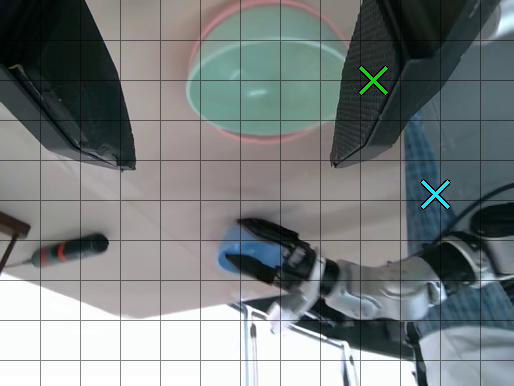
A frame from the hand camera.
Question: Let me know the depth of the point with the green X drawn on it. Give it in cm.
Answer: 6.8 cm.

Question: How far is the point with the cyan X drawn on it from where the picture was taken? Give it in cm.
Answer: 92.9 cm.

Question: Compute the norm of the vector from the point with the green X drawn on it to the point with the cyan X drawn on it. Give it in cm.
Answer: 99.1 cm.

